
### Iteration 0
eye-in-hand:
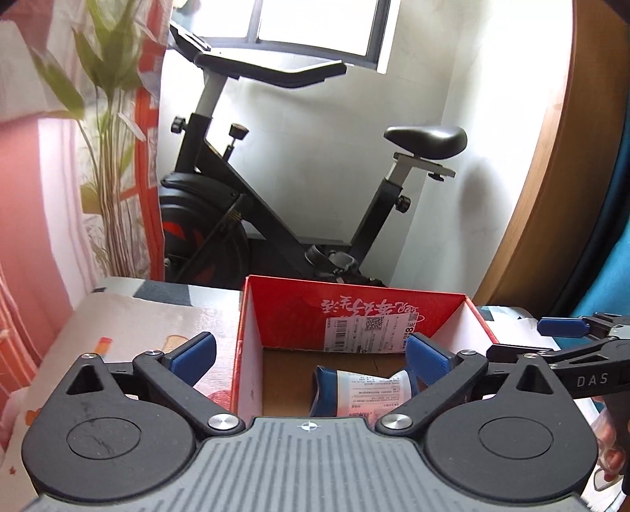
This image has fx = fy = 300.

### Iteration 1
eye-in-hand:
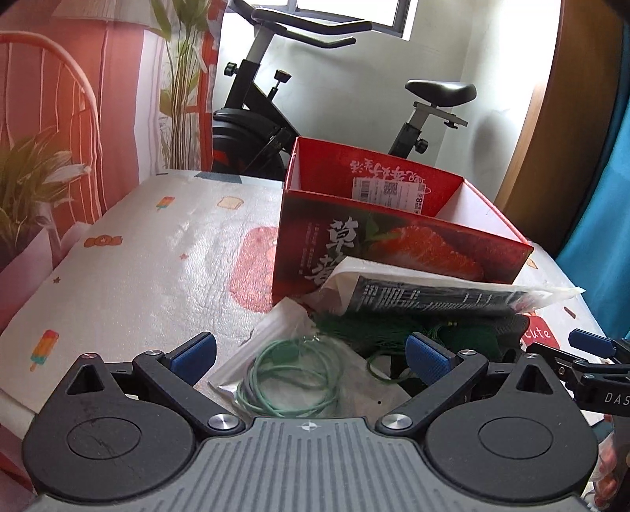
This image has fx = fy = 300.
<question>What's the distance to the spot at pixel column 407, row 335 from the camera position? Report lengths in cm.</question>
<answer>Looks like 25 cm.</answer>
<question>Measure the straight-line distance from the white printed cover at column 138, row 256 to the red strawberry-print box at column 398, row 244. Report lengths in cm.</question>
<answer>I get 31 cm.</answer>
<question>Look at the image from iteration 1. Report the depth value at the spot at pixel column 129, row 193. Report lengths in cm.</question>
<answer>It's about 46 cm away.</answer>
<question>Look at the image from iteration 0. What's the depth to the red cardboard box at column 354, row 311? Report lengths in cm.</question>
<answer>I'd estimate 36 cm.</answer>
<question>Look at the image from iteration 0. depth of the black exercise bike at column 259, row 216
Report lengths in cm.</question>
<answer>The camera is 84 cm from the black exercise bike at column 259, row 216.</answer>
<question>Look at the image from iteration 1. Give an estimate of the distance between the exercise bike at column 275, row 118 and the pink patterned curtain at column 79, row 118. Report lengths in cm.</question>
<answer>Estimated: 70 cm.</answer>
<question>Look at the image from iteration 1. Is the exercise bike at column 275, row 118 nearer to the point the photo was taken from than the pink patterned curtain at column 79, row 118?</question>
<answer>no</answer>
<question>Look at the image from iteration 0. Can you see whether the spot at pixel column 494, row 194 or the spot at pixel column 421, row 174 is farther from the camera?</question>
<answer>Farther: the spot at pixel column 421, row 174</answer>
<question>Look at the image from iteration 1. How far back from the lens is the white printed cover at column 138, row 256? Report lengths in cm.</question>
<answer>The depth is 33 cm.</answer>
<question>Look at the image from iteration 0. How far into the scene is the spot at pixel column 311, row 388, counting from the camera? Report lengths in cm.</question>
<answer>It's about 35 cm away.</answer>
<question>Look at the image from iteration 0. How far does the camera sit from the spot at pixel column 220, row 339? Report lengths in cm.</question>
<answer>That's 40 cm.</answer>
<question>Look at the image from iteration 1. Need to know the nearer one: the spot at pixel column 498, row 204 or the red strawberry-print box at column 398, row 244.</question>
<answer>I'd say the red strawberry-print box at column 398, row 244.</answer>
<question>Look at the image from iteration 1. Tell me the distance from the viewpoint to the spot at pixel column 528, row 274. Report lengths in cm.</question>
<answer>Somewhere near 49 cm.</answer>
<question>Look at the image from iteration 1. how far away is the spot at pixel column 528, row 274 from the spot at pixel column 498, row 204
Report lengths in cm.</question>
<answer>roughly 30 cm</answer>
